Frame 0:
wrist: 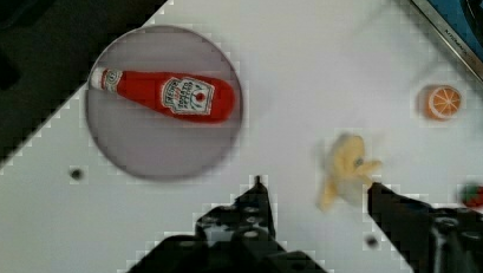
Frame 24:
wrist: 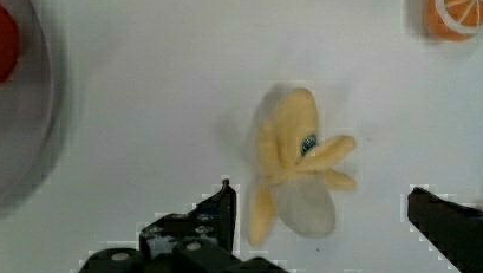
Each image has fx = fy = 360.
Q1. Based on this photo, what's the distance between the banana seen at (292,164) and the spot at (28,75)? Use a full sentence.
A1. The actual distance between the banana seen at (292,164) and the spot at (28,75) is close to 22.4 centimetres.

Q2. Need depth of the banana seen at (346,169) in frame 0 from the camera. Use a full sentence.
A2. The camera sees the banana seen at (346,169) in frame 0 at a depth of 60.2 centimetres.

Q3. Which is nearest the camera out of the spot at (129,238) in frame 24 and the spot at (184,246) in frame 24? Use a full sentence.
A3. In the depth comparison of the spot at (129,238) in frame 24 and the spot at (184,246) in frame 24, the closer one is the spot at (184,246) in frame 24.

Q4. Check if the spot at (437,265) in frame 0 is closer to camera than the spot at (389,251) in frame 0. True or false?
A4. True.

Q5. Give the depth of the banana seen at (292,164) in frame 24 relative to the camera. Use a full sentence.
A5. The image puts the banana seen at (292,164) in frame 24 at a depth of 27.3 centimetres.

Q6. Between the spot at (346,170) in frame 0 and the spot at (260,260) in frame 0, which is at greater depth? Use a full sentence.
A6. Of the spot at (346,170) in frame 0 and the spot at (260,260) in frame 0, the one with the larger depth is the spot at (346,170) in frame 0.

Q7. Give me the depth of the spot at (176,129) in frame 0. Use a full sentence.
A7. The depth at the spot at (176,129) in frame 0 is 58.8 centimetres.

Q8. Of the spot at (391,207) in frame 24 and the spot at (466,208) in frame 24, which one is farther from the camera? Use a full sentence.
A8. Measured from the camera, the farther of the spot at (466,208) in frame 24 and the spot at (391,207) in frame 24 is the spot at (391,207) in frame 24.

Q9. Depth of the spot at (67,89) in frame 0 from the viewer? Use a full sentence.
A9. The depth at the spot at (67,89) in frame 0 is 133.6 centimetres.

